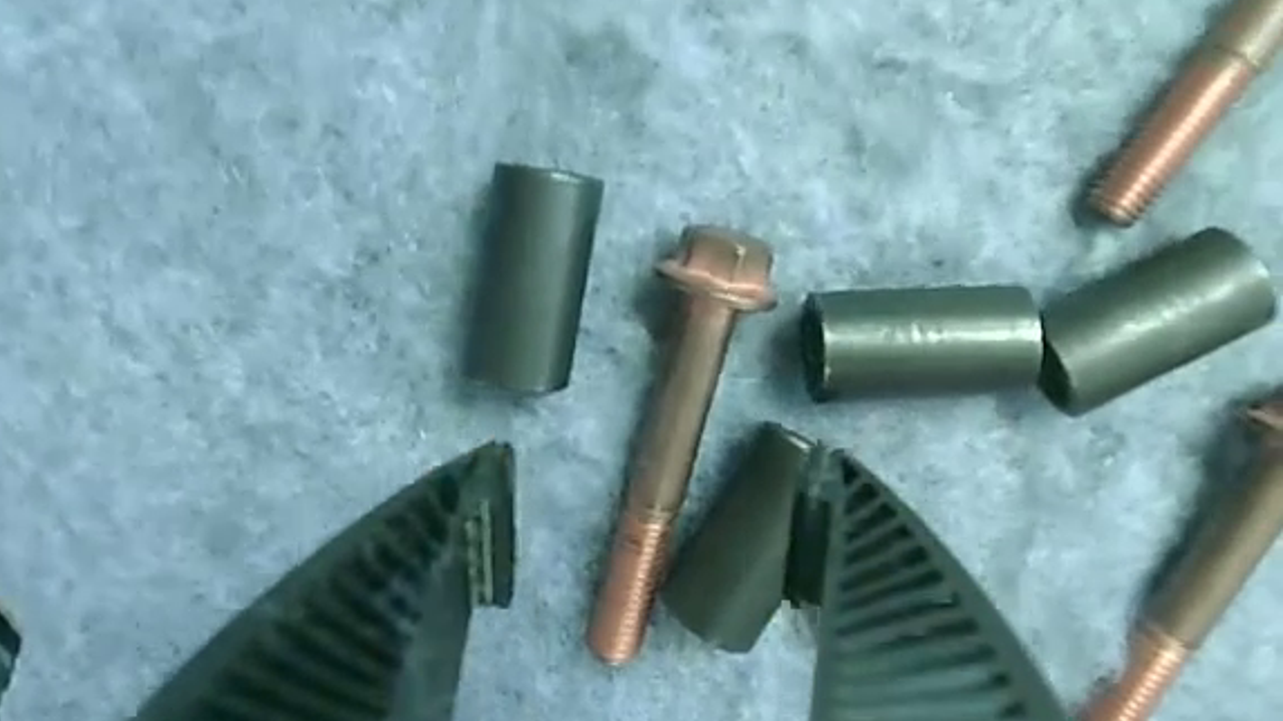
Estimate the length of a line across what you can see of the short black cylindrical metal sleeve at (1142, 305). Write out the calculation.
Physical size ≈ 1.7 cm
Endpoints: (1124, 266), (1172, 367)
Size in pixels = √((1172 − 1124)² + (367 − 266)²) = 112 px
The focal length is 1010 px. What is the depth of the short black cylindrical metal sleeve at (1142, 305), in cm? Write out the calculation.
Distance = focal length × physical size / size in pixels = 1010 × 1.7 / 112 = 15.3 cm
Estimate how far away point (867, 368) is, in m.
0.16
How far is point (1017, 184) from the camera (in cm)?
16.7
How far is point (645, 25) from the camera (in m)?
0.16
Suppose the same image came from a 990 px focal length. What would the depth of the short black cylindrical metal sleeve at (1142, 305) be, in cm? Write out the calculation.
Distance = focal length × physical size / size in pixels = 990 × 1.7 / 112 = 15.0 cm
